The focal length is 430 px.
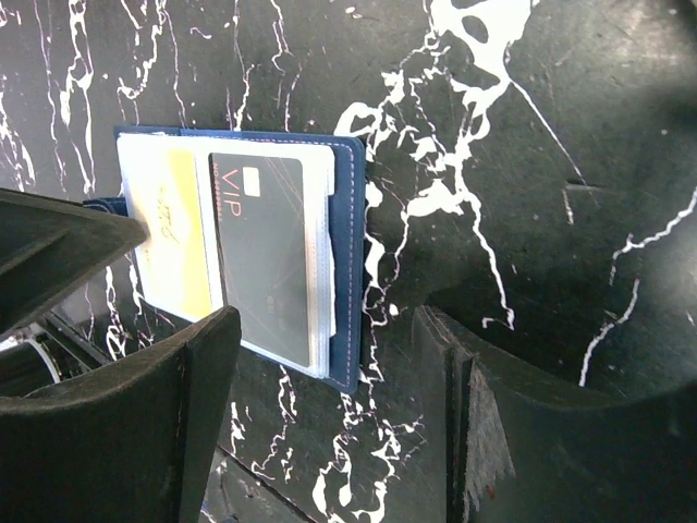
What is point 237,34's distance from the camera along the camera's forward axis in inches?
6.53

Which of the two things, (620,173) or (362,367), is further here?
(362,367)

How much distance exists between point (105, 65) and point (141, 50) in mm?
36

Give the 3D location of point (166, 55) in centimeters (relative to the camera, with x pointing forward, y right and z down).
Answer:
(19.3, -8.3, -9.6)

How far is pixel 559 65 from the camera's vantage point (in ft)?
0.354

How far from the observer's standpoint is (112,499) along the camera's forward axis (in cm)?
6.9

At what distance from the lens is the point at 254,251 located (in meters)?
0.186

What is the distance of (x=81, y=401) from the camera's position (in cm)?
6.4

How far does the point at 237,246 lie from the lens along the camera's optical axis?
0.626ft

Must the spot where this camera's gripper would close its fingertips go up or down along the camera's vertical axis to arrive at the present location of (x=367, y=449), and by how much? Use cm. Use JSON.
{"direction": "down", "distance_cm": 6.6}

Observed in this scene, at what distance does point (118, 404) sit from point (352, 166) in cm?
10.8

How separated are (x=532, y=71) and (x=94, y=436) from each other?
12.4cm

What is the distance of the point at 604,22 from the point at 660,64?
16 mm

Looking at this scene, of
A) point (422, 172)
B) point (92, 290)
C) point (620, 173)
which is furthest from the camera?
point (92, 290)

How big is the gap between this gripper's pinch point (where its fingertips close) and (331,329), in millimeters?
28

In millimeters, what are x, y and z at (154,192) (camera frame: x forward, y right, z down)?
(213, -97, -37)

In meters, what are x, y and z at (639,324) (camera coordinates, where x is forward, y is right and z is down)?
(0.114, 0.078, 0.016)

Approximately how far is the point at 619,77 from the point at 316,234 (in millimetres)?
105

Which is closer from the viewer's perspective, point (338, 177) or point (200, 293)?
point (338, 177)

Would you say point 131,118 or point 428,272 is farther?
point 131,118

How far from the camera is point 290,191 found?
165 millimetres

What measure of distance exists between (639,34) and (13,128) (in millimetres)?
387

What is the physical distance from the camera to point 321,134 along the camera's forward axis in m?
0.156

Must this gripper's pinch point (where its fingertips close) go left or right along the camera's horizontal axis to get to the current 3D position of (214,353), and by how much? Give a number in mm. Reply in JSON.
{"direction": "left", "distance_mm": 30}

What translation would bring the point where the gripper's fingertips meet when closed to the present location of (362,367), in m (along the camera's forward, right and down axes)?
(0.029, 0.013, 0.026)

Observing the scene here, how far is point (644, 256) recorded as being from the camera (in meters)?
0.109

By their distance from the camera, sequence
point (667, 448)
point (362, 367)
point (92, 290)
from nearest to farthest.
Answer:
point (667, 448) → point (362, 367) → point (92, 290)
